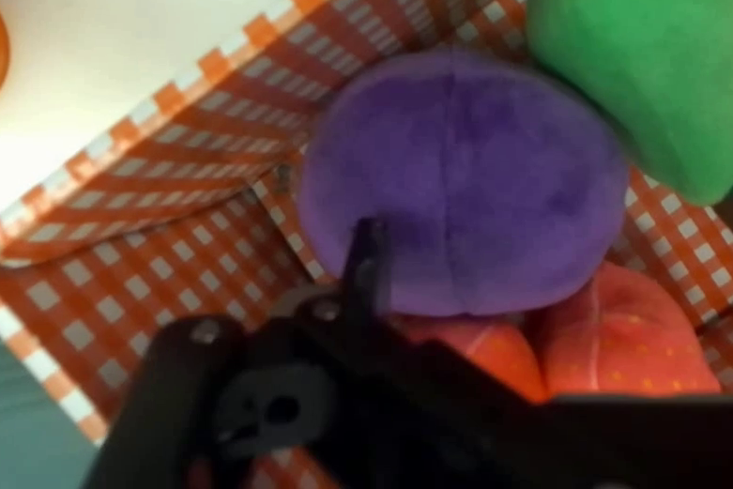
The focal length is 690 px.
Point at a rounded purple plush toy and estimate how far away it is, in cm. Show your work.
Pixel: (459, 149)
Endpoints: (309, 146), (616, 235)
Span in pixels = √((616 − 309)² + (235 − 146)²) = 320 px
Actual span ≈ 8.1 cm
Depth = focal length × actual span / span in pixels = 690 × 8.1 / 320 = 17.5 cm
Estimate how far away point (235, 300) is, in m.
0.188
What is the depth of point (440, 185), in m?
0.162
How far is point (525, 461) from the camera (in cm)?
7.5
